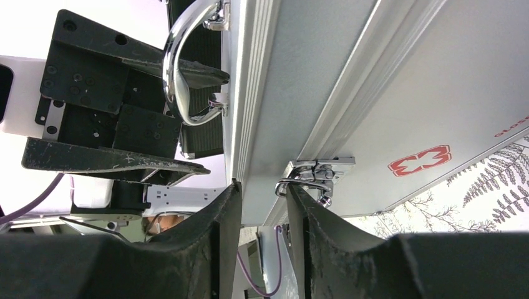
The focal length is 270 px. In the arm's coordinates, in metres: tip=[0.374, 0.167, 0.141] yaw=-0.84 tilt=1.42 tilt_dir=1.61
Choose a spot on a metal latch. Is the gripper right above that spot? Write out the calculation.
Metal latch: pixel (318, 174)
Going straight down, the gripper lands at: (343, 180)
Error right in the image ≈ 0.007 m (measured in the arm's xy plane; from this camera angle, the point appears left of the landing spot)
Error up in the image ≈ 0.006 m
Image right, in the arm's axes = (cos(yaw), sin(yaw)) = (cos(-0.84), sin(-0.84)) = (0.667, -0.745)
Image up, in the arm's axes = (-sin(yaw), cos(yaw)) = (0.745, 0.667)
Move = error right * image right + error up * image up = 0.007 * (0.667, -0.745) + 0.006 * (0.745, 0.667) = (0.009, -0.001) m
Target = tip + move = (0.374, 0.167) + (0.009, -0.001) = (0.383, 0.166) m
Distance to move = sqrt(0.009^2 + (-0.001)^2) = 0.009 m
Lined up (within 0.02 m)? 0.009 < 0.02, so yes
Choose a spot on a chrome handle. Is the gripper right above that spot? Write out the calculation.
Chrome handle: pixel (199, 12)
Going straight down, the gripper lands at: (343, 180)
Error right in the image ≈ -0.017 m
Error up in the image ≈ 0.092 m
Image right, in the arm's axes = (cos(yaw), sin(yaw)) = (cos(-0.84), sin(-0.84)) = (0.667, -0.745)
Image up, in the arm's axes = (-sin(yaw), cos(yaw)) = (0.745, 0.667)
Move = error right * image right + error up * image up = -0.017 * (0.667, -0.745) + 0.092 * (0.745, 0.667) = (0.057, 0.074) m
Target = tip + move = (0.374, 0.167) + (0.057, 0.074) = (0.431, 0.241) m
Distance to move = sqrt(0.057^2 + 0.074^2) = 0.093 m
Lined up (within 0.02 m)? 0.093 >= 0.02, so no
